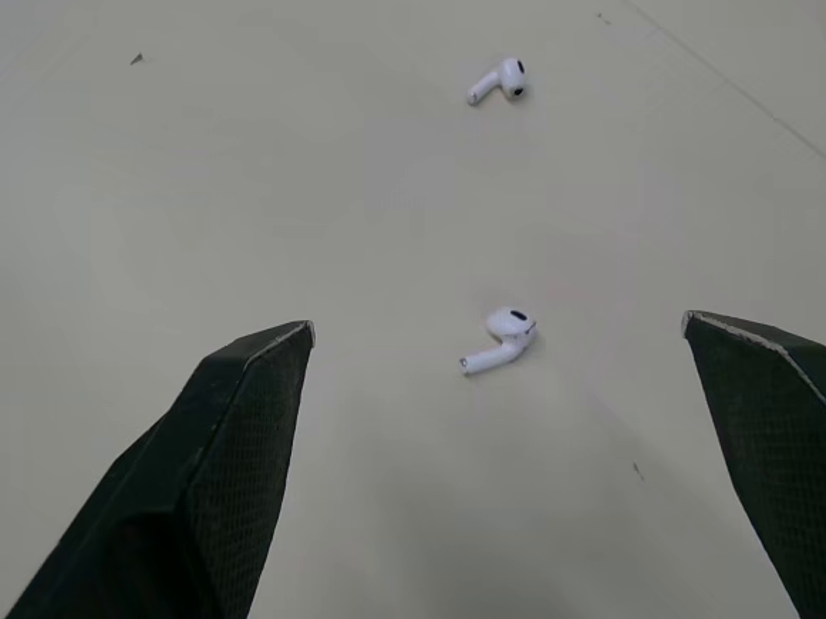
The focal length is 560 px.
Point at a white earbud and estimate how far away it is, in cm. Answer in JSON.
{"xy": [509, 326], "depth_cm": 19.3}
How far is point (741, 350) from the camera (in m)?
0.083
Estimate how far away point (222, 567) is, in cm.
6.4
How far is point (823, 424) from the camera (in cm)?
6.5
